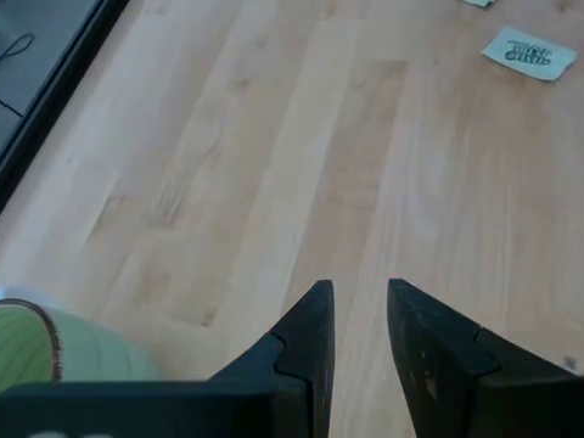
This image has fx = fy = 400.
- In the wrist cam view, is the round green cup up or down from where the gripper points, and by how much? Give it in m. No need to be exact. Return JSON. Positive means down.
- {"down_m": 0.08}
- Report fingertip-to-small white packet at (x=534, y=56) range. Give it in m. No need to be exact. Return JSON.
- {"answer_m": 0.29}
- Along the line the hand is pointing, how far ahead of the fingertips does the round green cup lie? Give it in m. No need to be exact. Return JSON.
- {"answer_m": 0.08}
